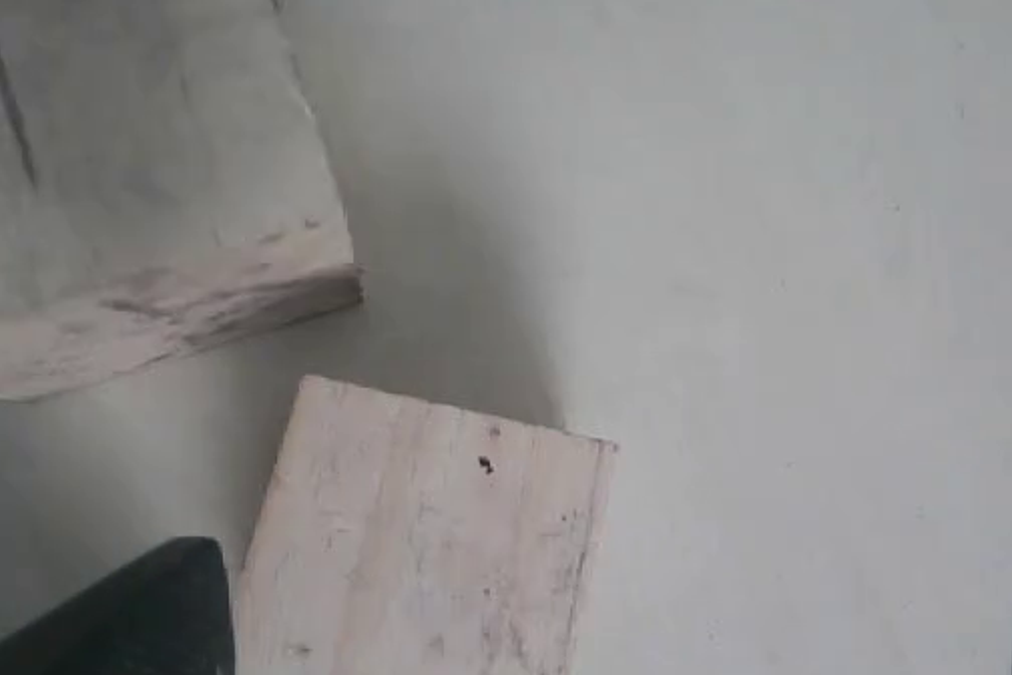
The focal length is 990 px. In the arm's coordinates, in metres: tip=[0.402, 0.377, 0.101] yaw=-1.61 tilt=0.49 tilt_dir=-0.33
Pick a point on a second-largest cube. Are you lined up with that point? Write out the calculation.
Second-largest cube: at (426, 595)
Where the gripper would land: (570, 558)
Gap right in the picture ≈ -0.024 m
Gap up in the picture ≈ -0.006 m
Picture right, in the arm's axes = (cos(yaw), sin(yaw)) = (cos(-1.61), sin(-1.61)) = (-0.039, -0.999)
Picture up, in the arm's axes = (-sin(yaw), cos(yaw)) = (0.999, -0.039)
Move = gap right × picture right + gap up × picture up = -0.024 × (-0.039, -0.999) + (-0.006) × (0.999, -0.039) = (-0.005, 0.024) m
Goal = tip + move = (0.402, 0.377) + (-0.005, 0.024) = (0.397, 0.401) m
Distance to move = √((-0.005)² + 0.024²) = 0.025 m
Lined up (within 0.02 m)? 0.025 ≥ 0.02, so no
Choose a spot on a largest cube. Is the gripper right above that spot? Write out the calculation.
Largest cube: at (135, 135)
Where the gripper would land: (570, 558)
Gap right in the picture ≈ -0.072 m
Gap up in the picture ≈ 0.067 m
Picture right, in the arm's axes = (cos(yaw), sin(yaw)) = (cos(-1.61), sin(-1.61)) = (-0.039, -0.999)
Picture up, in the arm's axes = (-sin(yaw), cos(yaw)) = (0.999, -0.039)
Move = gap right × picture right + gap up × picture up = -0.072 × (-0.039, -0.999) + 0.067 × (0.999, -0.039) = (0.070, 0.069) m
Goal = tip + move = (0.402, 0.377) + (0.070, 0.069) = (0.472, 0.446) m
Distance to move = √(0.070² + 0.069²) = 0.098 m
Lined up (within 0.02 m)? 0.098 ≥ 0.02, so no
